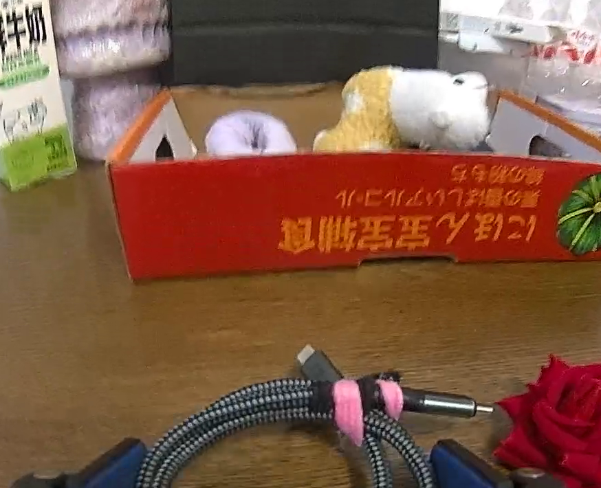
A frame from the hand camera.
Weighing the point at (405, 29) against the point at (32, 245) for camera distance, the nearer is the point at (32, 245).
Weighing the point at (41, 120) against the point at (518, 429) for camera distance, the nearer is the point at (518, 429).
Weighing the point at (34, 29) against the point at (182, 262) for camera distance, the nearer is the point at (182, 262).
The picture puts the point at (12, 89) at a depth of 404 millimeters.
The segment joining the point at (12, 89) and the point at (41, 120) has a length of 45 millimeters.
